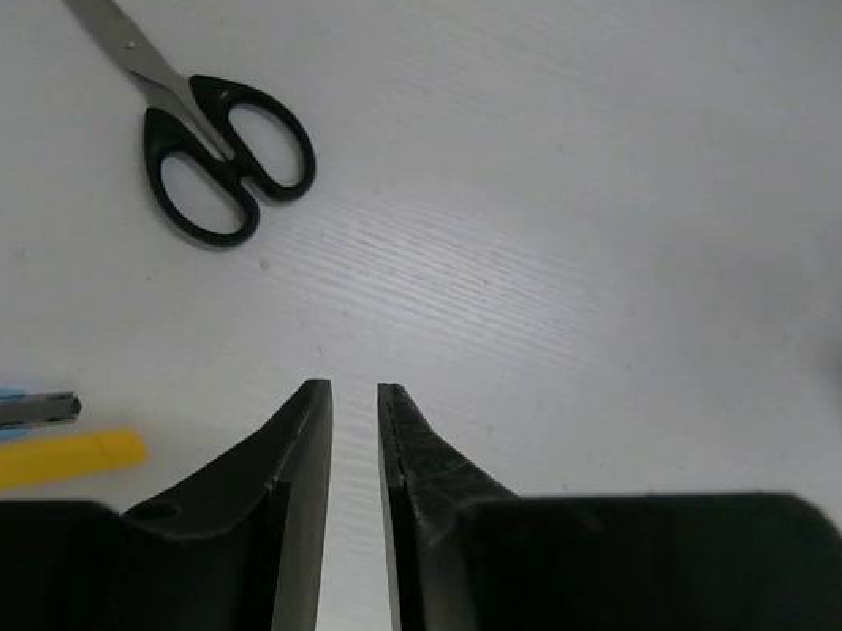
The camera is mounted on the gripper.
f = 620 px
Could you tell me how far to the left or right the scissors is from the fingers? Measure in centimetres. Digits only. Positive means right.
-5.9
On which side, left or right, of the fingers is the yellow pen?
left
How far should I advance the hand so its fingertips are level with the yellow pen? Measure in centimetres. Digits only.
1.9
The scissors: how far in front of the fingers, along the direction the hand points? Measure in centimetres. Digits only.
13.6
